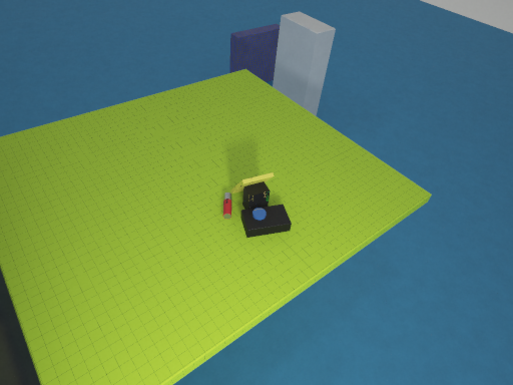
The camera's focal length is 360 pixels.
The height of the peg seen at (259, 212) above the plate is 0.7 cm.
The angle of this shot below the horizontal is 44 degrees.
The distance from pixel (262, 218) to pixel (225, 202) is 9.5 cm.
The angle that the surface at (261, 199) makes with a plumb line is 1 degree.
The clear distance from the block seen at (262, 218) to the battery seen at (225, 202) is 2.0 cm.
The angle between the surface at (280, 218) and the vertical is 90 degrees.
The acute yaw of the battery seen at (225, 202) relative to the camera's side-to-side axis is 88 degrees.
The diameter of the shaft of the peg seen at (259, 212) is 2.9 cm.
